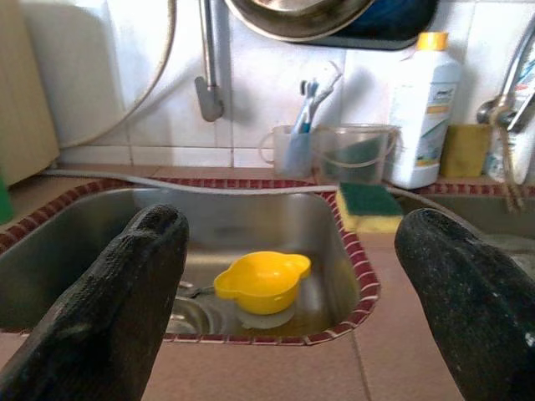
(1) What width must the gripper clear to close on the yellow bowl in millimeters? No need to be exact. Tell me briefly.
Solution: Edge to edge, the yellow bowl spans 117 millimetres.
